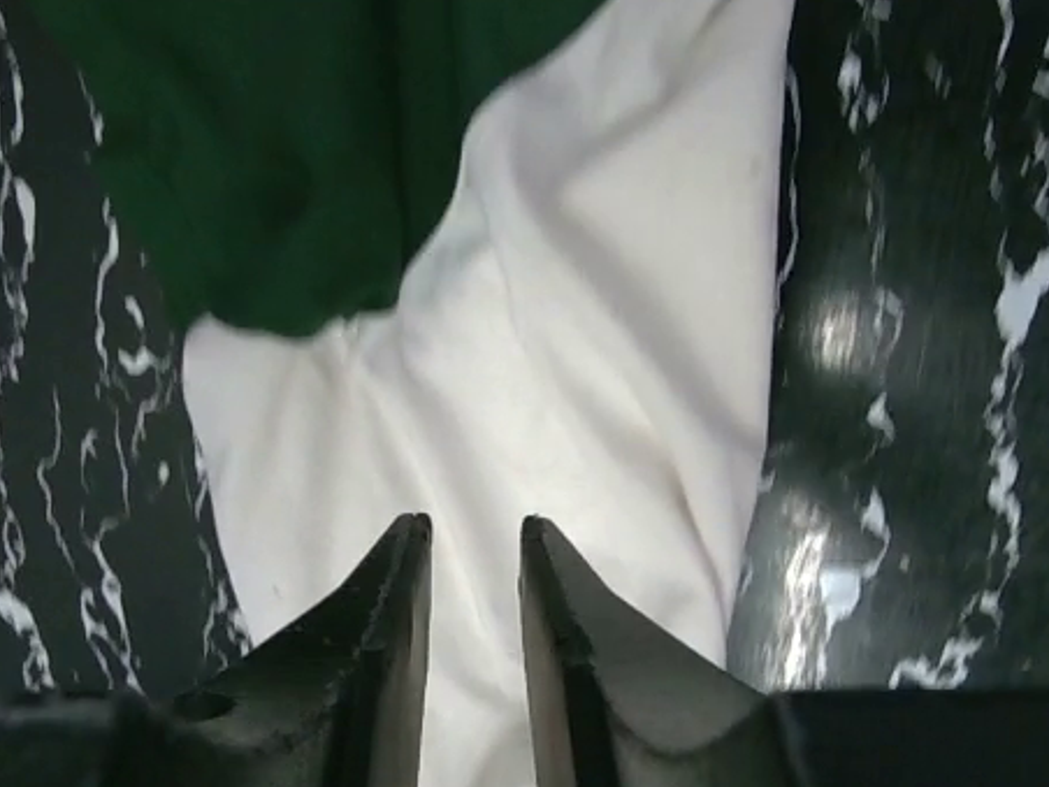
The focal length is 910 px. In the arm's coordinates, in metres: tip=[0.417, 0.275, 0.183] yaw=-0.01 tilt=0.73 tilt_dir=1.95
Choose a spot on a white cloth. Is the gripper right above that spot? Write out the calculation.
White cloth: pixel (567, 370)
Spot straight below the gripper: (633, 386)
Offset right in the image ~ -0.022 m
Offset up in the image ~ 0.004 m
Image right, in the arm's axes = (cos(yaw), sin(yaw)) = (cos(-0.01), sin(-0.01)) = (1.000, -0.010)
Image up, in the arm's axes = (-sin(yaw), cos(yaw)) = (0.010, 1.000)
Move = offset right * image right + offset up * image up = -0.022 * (1.000, -0.010) + 0.004 * (0.010, 1.000) = (-0.022, 0.004) m
Target = tip + move = (0.417, 0.275) + (-0.022, 0.004) = (0.395, 0.279) m
Length of the move = sqrt((-0.022)**2 + 0.004**2) = 0.022 m
Lined up (within 0.02 m)? 0.022 >= 0.02, so no
